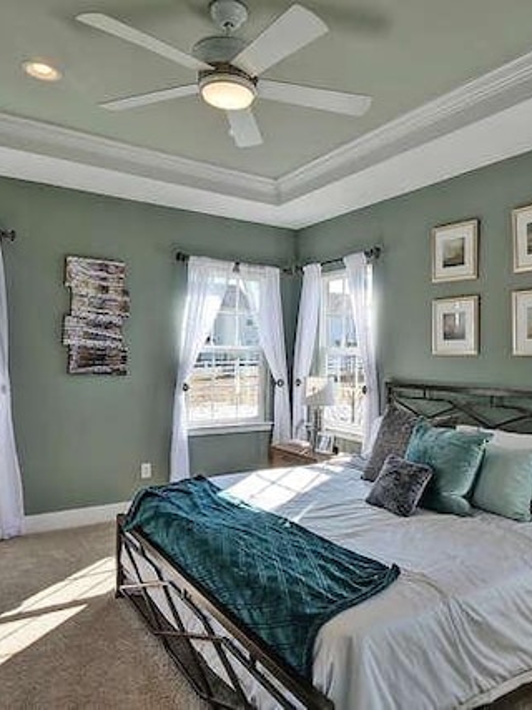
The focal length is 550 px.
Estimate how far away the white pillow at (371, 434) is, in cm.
430.7
